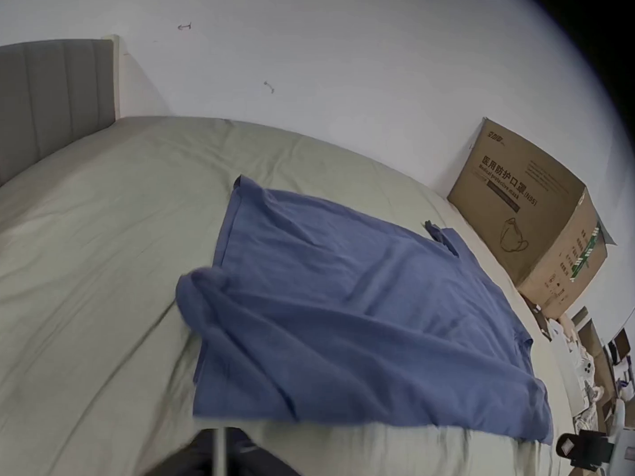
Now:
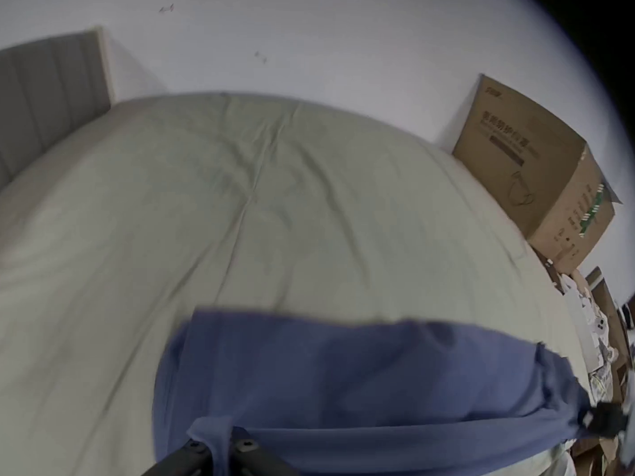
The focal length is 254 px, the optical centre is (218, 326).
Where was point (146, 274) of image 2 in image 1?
[117, 308]
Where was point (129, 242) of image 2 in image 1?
[105, 270]
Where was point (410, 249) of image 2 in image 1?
[403, 296]
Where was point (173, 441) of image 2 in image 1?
out of view
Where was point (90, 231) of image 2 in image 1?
[67, 252]
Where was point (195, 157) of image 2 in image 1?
[187, 184]
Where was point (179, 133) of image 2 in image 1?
[175, 157]
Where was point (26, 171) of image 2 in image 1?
[19, 177]
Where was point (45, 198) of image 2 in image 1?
[30, 209]
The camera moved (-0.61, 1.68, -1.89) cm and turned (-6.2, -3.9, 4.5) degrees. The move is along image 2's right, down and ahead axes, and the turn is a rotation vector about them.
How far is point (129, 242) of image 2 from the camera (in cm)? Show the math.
Same point in image 1: (105, 270)
Lens distortion: too large to triangulate
Depth by eye ≈ 24.9 cm
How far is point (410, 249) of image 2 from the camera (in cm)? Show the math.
Same point in image 1: (403, 296)
Lens distortion: too large to triangulate
Depth by eye ≈ 25.4 cm
